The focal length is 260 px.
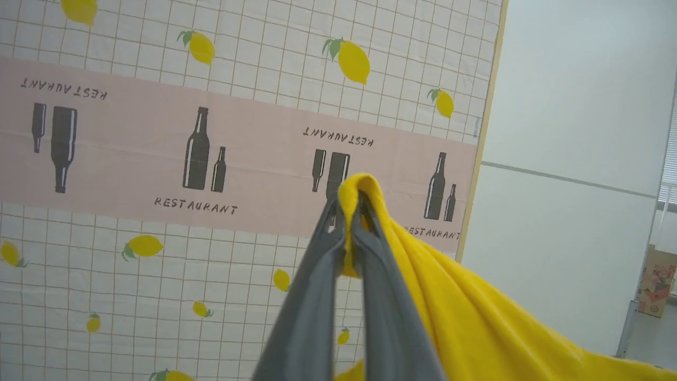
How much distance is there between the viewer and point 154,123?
545mm

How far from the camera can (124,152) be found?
54.8 cm

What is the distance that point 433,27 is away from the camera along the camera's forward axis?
0.625m

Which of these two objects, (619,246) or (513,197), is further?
(619,246)

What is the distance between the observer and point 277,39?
1.859ft

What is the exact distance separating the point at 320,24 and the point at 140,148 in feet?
1.582

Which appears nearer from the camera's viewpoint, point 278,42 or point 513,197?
point 278,42

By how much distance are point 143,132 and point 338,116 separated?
1.397ft

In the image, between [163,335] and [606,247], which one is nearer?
[163,335]

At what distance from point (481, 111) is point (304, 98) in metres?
0.460

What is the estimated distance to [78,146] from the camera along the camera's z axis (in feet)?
1.745

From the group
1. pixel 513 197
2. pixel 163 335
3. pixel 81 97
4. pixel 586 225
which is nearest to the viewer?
pixel 81 97

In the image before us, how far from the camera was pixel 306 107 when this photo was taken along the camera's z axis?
59.5 cm

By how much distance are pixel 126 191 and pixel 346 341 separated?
0.634 metres

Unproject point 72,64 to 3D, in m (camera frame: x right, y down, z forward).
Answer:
(-0.548, -0.240, 0.504)

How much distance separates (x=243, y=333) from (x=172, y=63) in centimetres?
64.3

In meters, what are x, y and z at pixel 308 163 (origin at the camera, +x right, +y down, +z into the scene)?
(-0.068, -0.041, 0.610)

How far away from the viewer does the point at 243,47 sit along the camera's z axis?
0.557 meters

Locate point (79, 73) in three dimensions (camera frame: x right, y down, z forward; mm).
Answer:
(-535, -221, 509)

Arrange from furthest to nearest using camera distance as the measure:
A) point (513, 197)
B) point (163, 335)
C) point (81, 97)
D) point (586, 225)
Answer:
point (586, 225) → point (513, 197) → point (163, 335) → point (81, 97)

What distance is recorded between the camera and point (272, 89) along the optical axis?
1.896 ft

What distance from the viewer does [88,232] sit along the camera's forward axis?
558 millimetres

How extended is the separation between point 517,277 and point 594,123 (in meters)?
0.577
